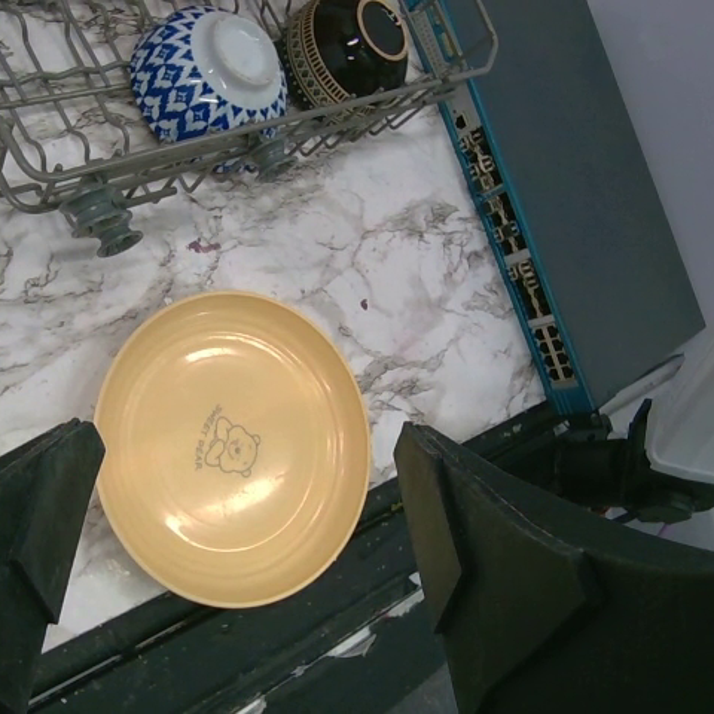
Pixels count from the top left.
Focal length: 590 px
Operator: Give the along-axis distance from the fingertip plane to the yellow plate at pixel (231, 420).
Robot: 14.3 centimeters.
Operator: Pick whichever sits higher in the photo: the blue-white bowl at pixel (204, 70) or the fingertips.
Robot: The blue-white bowl at pixel (204, 70).
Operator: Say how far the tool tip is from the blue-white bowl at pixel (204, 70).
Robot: 30.4 centimeters.
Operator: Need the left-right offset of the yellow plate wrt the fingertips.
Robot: 2.0 centimeters to the left.
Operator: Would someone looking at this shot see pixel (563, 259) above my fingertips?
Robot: Yes.
